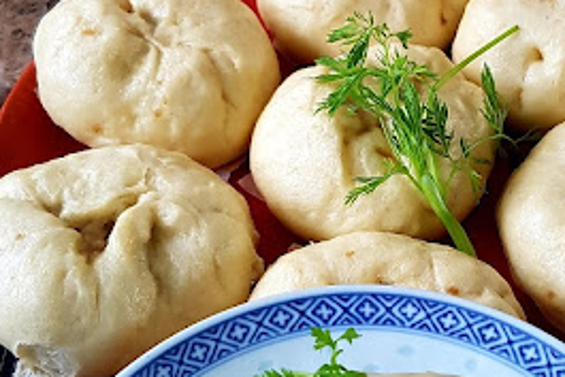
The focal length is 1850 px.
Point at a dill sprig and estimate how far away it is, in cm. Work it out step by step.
Pixel: (408, 113)
Edge pixels: (346, 22), (476, 254)
Span in pixels = sqrt((476 - 346)**2 + (254 - 22)**2) = 266 px
Physical span ~ 8.8 cm
Distance from the camera = focal length * physical span / span in pixels = 1850 * 8.8 / 266 = 61.2 cm
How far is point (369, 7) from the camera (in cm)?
66.1
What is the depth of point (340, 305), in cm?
51.4
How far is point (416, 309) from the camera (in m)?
0.51
